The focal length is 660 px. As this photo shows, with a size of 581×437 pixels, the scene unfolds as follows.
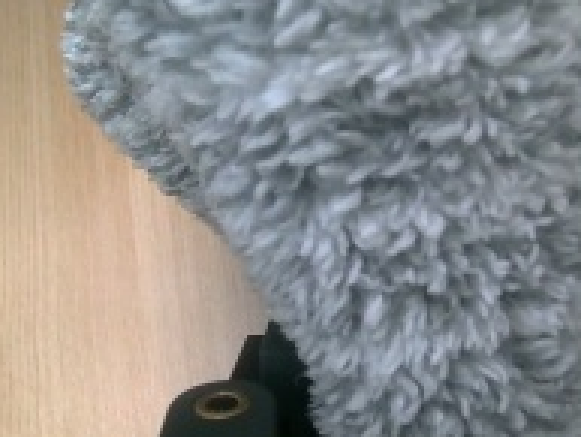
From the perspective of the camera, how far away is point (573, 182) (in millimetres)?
64

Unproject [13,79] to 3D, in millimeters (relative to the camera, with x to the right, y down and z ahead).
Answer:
(-93, -47, 242)

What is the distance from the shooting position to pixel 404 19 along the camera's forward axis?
60 millimetres

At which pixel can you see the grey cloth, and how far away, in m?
(425,206), 0.064 m

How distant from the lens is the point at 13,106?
0.778 feet

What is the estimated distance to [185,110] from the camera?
0.227 ft

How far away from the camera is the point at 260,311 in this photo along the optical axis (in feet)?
0.56

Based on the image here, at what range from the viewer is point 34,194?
8.57 inches

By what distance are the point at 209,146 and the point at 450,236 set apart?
26mm

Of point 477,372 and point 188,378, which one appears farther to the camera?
point 188,378

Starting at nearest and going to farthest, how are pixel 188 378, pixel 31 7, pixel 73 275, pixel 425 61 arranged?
pixel 425 61 < pixel 188 378 < pixel 73 275 < pixel 31 7

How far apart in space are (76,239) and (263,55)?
15.4cm

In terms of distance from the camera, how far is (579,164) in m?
0.06

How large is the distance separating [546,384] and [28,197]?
188 mm

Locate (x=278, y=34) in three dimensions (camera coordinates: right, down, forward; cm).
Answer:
(-0.1, -1.7, 6.4)

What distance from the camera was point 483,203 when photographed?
63 mm

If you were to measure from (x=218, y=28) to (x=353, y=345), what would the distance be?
3.5 cm

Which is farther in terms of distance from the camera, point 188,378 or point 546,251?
point 188,378
